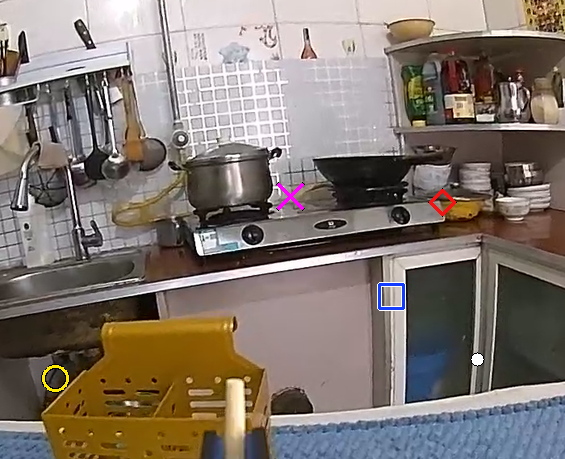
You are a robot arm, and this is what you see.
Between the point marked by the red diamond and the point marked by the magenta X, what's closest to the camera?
The point marked by the red diamond
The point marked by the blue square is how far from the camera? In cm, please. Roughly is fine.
About 131 cm
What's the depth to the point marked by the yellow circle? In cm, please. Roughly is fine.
About 162 cm
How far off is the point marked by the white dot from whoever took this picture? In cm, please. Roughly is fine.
About 141 cm
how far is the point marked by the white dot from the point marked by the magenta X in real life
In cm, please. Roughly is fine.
About 85 cm
